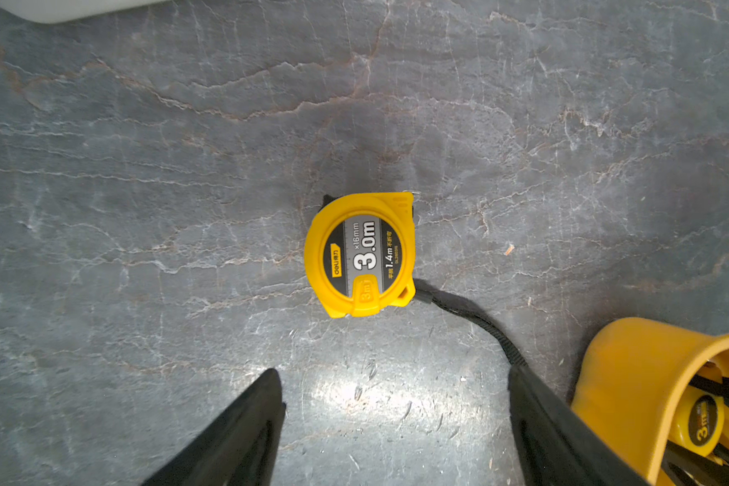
Distance of the tape measure at pixel (362, 238) from the gripper fingertips in centimetres? Reply in plain English.

The tape measure at pixel (362, 238) is located 6.6 centimeters from the end effector's fingertips.

